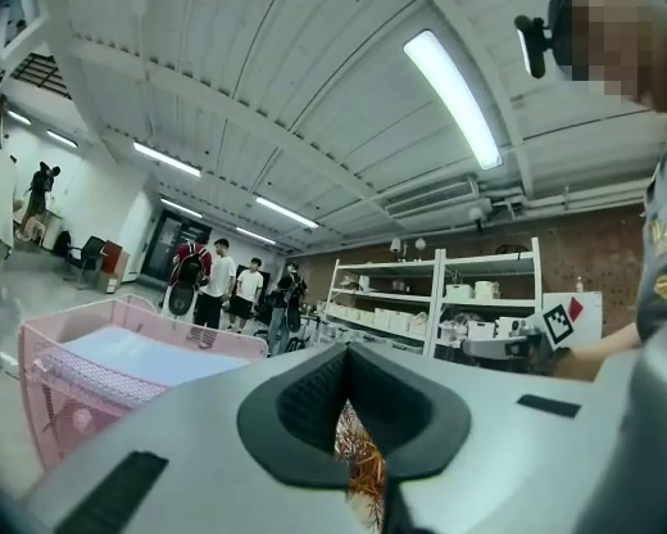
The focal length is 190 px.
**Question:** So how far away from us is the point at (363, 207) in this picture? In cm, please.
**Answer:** about 322.4 centimetres

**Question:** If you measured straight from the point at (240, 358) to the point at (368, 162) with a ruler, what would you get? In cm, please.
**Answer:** about 242.5 centimetres

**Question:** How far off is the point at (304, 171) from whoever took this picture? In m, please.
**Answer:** about 2.662 metres

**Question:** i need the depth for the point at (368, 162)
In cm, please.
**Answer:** about 217.5 centimetres

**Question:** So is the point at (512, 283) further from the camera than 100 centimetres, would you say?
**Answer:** yes

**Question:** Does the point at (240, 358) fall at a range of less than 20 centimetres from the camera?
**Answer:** no

